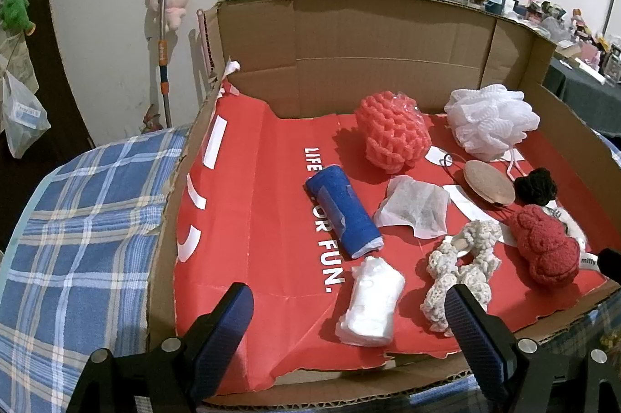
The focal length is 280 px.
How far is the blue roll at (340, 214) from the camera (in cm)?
19.2
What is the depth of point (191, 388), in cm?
5.6
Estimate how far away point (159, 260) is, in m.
0.10
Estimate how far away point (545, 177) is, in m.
0.21
